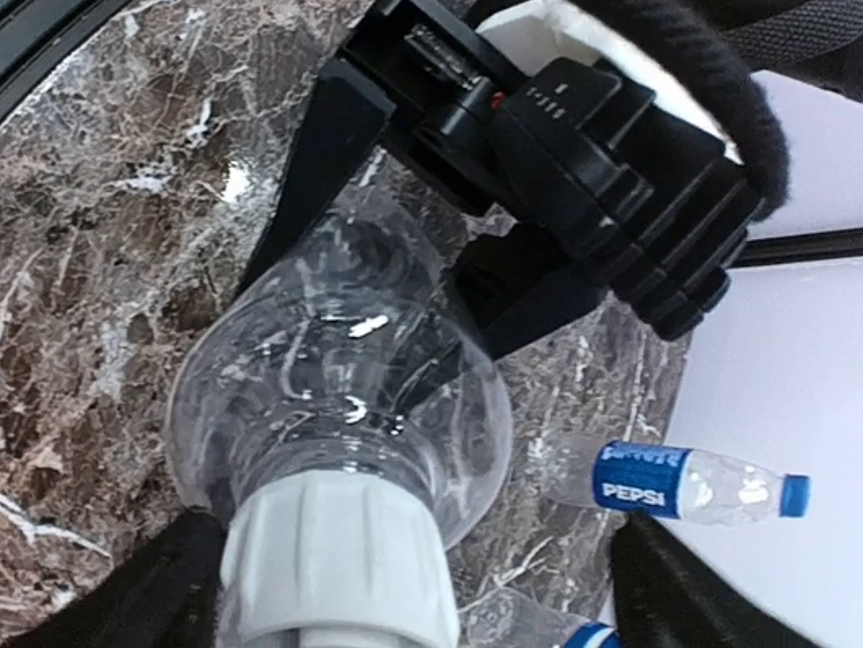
The side-to-side move that centers the gripper on the blue-labelled bottle at pixel x=668, y=482 is 18 cm right.
The blue cap at pixel x=795, y=486 lies to the gripper's right.
The axial distance from the jaws to the blue-labelled bottle at pixel x=668, y=482 is 19 cm.
